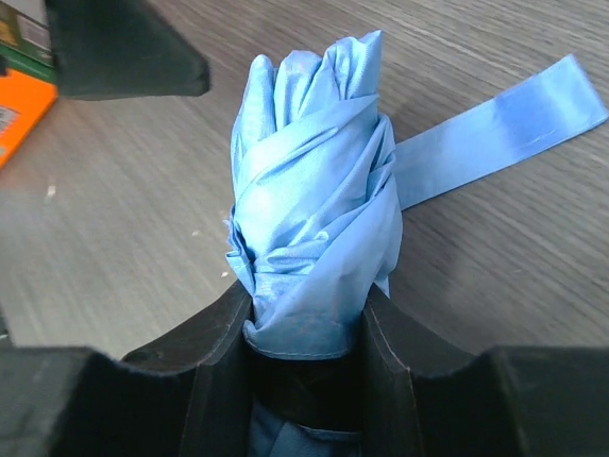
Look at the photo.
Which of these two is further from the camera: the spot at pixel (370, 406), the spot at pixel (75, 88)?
The spot at pixel (75, 88).
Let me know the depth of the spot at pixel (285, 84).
4.6 in.
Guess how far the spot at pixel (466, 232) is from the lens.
6.7 in.
